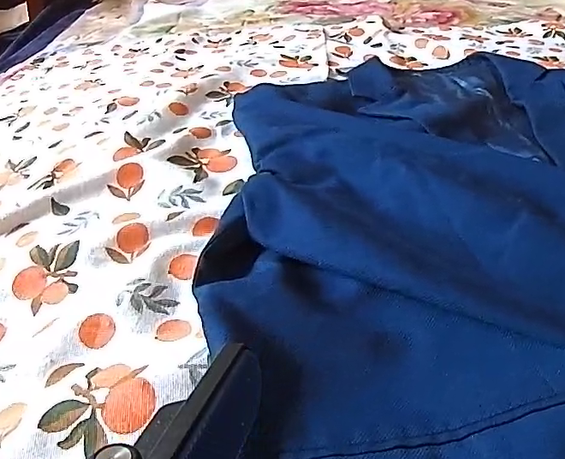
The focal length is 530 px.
<question>Depth check: which is nearer the camera, the spot at x=489, y=378 or the spot at x=183, y=271?
A. the spot at x=489, y=378
B. the spot at x=183, y=271</question>
<answer>A</answer>
<question>So how far away from us is the spot at x=189, y=348 in this picture?
A. 7.2 cm
B. 12.9 cm
C. 23.2 cm
D. 41.7 cm</question>
<answer>C</answer>
<question>What's the depth of the spot at x=496, y=17 in this frame?
A. 117.7 cm
B. 80.8 cm</question>
<answer>B</answer>
